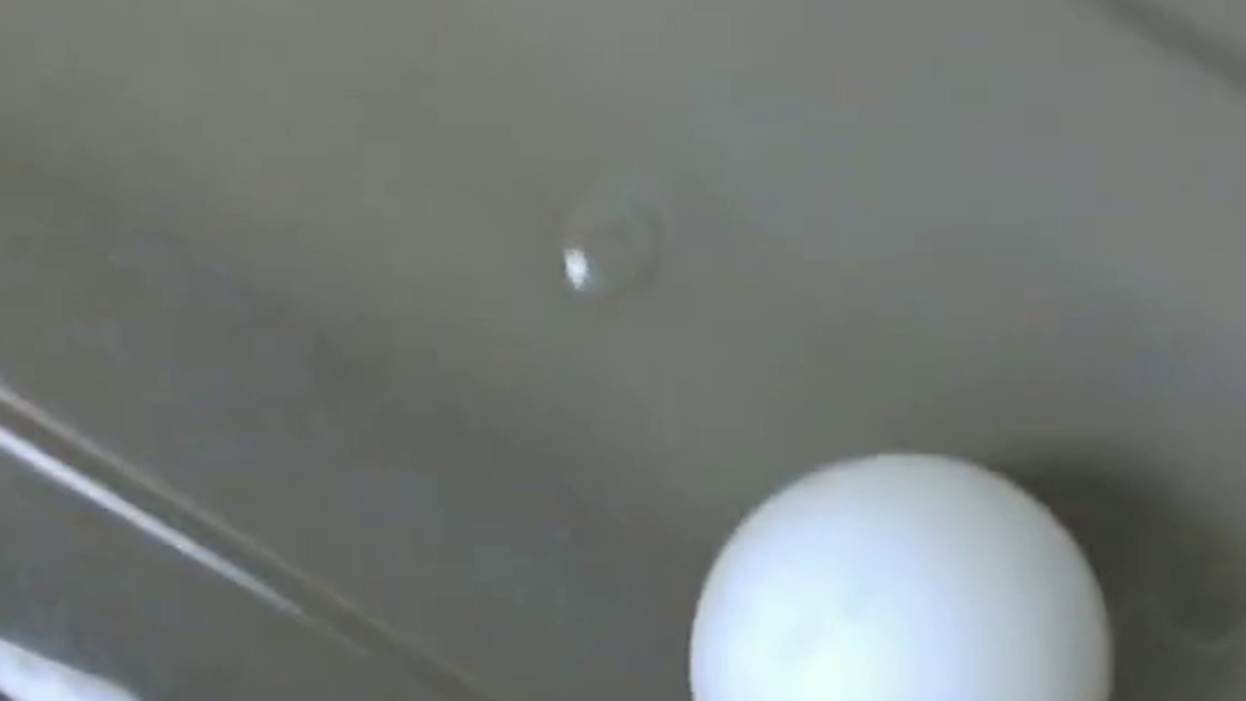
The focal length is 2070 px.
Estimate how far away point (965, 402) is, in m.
0.218
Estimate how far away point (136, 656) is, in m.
0.220
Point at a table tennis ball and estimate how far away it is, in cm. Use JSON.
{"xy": [896, 644], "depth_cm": 18.2}
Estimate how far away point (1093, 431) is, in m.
0.217
